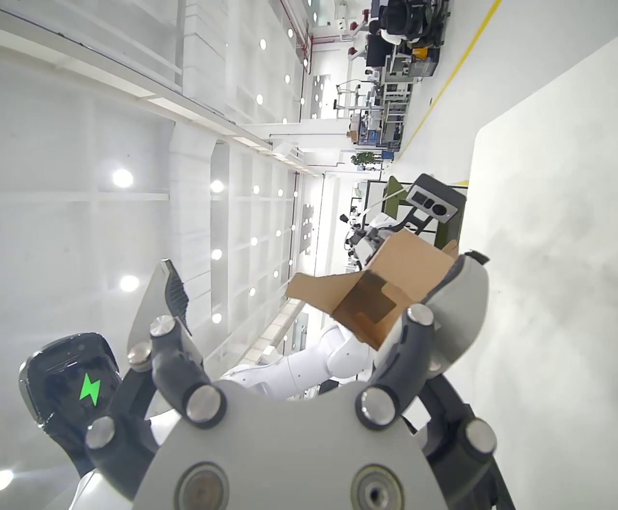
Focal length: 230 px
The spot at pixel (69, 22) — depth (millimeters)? 2504 mm.
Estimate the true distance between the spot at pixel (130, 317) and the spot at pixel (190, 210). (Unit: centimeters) 221.2 cm.
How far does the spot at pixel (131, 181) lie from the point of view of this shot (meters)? 3.855 m.
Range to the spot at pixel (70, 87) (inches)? 115.5 in.
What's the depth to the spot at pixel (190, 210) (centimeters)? 454.5 cm.
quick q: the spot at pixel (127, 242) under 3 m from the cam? No.
